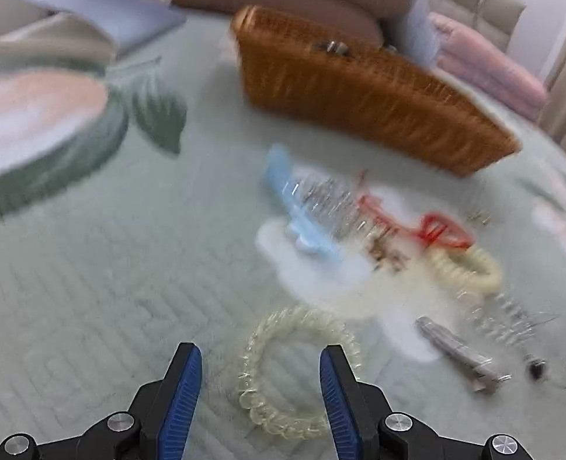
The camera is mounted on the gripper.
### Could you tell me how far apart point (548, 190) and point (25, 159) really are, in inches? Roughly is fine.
It's about 26 inches.

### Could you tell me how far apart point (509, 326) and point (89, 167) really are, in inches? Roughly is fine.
It's about 10 inches.

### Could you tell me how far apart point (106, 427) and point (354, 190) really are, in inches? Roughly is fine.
It's about 8 inches.

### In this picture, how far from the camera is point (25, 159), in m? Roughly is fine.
Somewhere near 0.16 metres.

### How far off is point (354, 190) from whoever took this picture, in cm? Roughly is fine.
24 centimetres.

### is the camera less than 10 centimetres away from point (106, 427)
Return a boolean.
true

